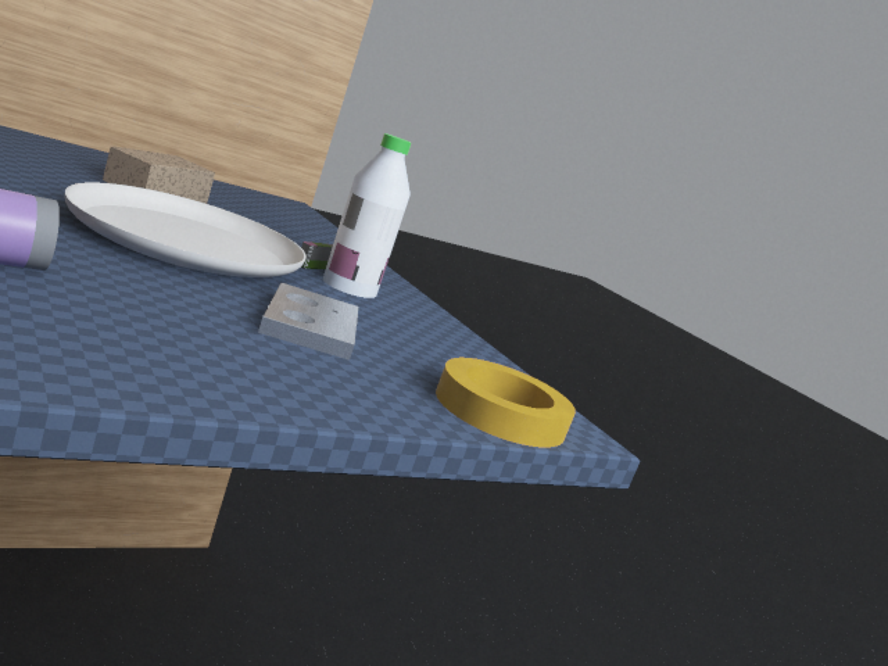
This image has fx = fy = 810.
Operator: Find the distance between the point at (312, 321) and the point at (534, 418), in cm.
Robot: 20.9
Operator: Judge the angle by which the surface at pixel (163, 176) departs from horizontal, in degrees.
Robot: 90
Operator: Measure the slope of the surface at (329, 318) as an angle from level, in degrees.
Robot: 0
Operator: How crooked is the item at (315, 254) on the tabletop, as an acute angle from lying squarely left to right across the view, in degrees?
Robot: 55
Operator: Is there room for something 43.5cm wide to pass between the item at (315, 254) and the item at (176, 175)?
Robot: no
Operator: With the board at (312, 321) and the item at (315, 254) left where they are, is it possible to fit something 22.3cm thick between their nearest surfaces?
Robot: no
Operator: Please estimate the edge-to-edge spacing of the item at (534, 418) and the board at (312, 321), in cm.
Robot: 7.5
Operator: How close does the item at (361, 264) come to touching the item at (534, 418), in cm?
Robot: 21.2
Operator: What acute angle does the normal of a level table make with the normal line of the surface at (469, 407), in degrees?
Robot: 90
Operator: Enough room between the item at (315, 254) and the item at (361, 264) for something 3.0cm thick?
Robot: no
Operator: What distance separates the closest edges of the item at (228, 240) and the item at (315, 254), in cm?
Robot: 0.9
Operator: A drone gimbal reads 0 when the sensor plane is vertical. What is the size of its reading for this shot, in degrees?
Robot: 14
